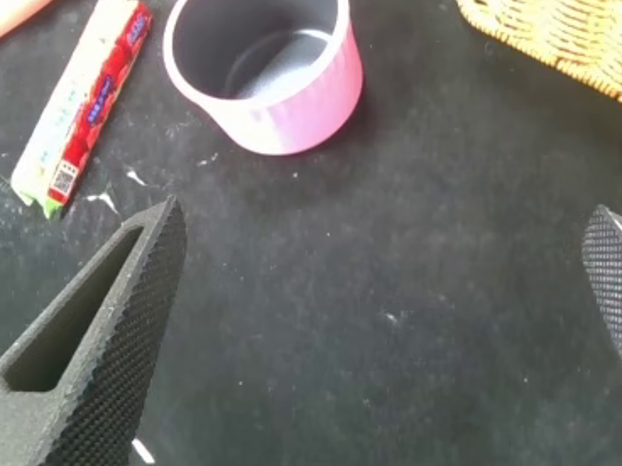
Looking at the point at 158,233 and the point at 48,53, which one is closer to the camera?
the point at 158,233

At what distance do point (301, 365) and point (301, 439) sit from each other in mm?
32

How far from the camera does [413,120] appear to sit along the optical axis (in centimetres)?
27.1

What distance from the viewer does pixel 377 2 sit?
300 millimetres

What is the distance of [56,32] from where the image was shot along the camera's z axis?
364 mm

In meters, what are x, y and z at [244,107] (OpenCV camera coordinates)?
(-0.028, -0.054, 0.238)

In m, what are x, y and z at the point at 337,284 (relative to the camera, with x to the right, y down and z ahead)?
(0.013, 0.024, 0.257)

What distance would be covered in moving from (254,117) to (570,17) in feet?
0.464

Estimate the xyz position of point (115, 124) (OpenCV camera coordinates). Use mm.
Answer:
(-112, -63, 326)

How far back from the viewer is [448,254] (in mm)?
246

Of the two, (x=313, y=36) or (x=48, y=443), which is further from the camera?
(x=313, y=36)

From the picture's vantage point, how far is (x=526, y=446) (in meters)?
0.212

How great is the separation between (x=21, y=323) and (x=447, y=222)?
0.230 meters

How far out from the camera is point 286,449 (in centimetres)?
24.0

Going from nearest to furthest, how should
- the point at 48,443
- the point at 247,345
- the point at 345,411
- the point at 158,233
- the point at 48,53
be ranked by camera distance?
the point at 48,443 → the point at 158,233 → the point at 345,411 → the point at 247,345 → the point at 48,53

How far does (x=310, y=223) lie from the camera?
0.271 m

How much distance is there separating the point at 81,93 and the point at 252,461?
21.8 centimetres

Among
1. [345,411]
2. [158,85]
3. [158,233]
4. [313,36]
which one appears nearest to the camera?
[158,233]

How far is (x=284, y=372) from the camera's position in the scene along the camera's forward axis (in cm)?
25.2

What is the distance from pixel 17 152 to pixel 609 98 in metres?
0.328

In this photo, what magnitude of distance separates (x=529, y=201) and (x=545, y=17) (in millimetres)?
82

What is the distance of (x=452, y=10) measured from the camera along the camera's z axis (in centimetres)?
28.5

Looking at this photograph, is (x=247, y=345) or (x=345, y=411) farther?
(x=247, y=345)
